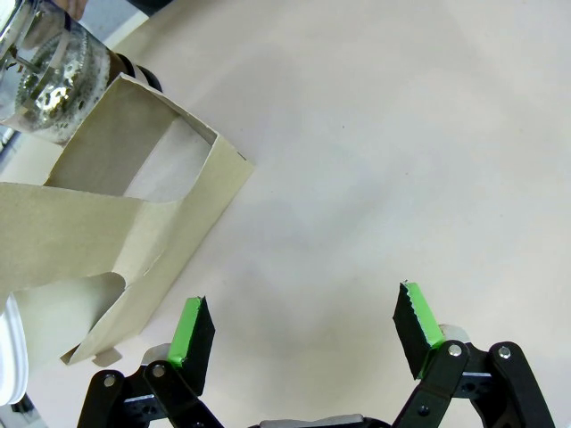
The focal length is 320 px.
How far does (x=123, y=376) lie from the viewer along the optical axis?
0.086 metres

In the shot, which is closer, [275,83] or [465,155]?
[465,155]

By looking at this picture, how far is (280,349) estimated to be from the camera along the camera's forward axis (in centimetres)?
23.8

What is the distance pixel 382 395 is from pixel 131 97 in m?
0.292

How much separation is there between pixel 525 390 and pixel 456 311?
0.558 feet

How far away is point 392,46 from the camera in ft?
0.783

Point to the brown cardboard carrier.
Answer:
(135, 224)

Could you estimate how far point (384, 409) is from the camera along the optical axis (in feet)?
0.728

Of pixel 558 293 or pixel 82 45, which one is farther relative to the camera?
pixel 558 293

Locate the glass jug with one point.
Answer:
(53, 89)

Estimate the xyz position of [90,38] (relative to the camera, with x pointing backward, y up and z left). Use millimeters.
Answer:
(-175, 128, 138)

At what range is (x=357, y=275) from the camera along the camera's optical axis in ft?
0.765

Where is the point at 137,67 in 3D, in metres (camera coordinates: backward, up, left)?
(-0.246, 0.135, 0.131)

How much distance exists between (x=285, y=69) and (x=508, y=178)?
20.6 cm

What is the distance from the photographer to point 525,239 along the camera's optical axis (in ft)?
0.698

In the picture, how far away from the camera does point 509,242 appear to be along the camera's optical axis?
215 millimetres

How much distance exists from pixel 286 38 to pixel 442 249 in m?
0.217

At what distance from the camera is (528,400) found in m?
0.060

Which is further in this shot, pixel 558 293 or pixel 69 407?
pixel 69 407
